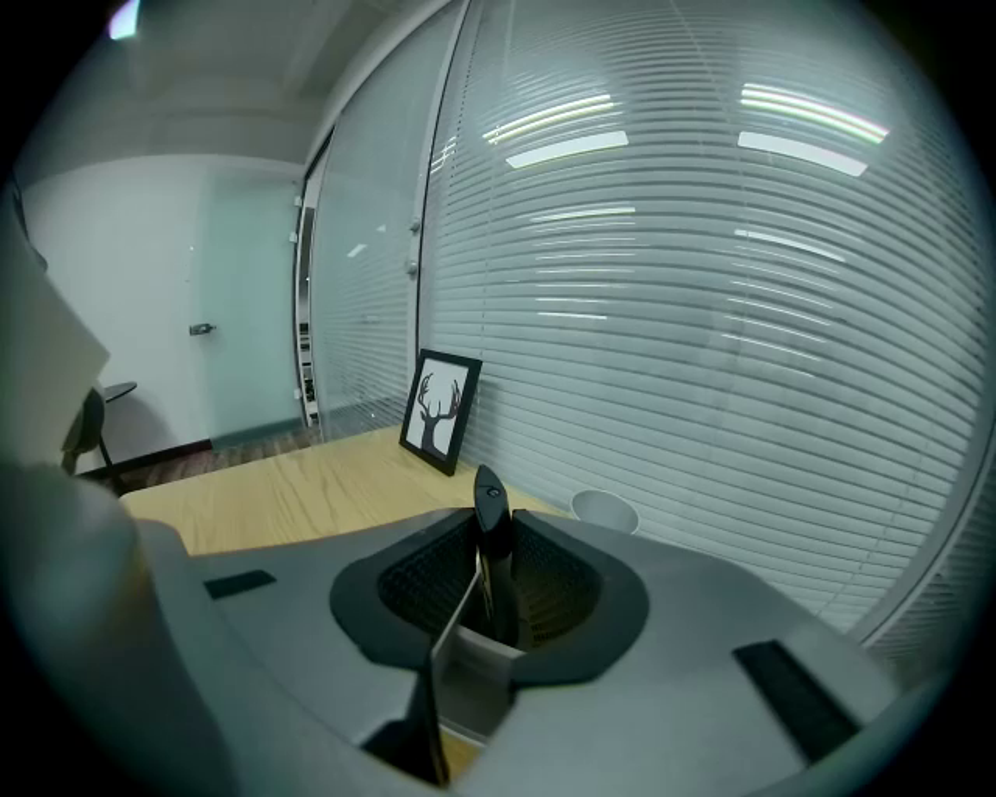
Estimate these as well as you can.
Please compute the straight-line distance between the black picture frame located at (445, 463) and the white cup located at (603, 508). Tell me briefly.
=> Estimated: 26.1 cm.
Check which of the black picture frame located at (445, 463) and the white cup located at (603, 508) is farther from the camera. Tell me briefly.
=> The black picture frame.
